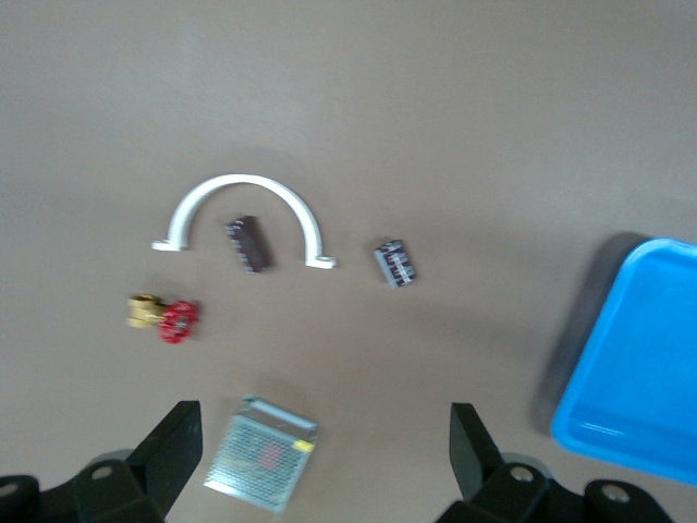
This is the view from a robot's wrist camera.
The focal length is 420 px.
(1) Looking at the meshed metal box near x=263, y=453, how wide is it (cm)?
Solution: About 10.4 centimeters, judging by the image.
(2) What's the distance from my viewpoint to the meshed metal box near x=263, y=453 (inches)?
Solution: 20.0 inches, roughly.
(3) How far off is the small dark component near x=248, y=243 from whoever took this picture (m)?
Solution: Its depth is about 0.460 meters.
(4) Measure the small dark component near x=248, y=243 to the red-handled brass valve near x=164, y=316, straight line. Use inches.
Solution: Roughly 4.9 inches.
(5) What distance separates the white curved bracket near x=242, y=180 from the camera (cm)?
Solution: I'd say 44.9 centimeters.
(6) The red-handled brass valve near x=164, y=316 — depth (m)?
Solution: 0.464 meters.
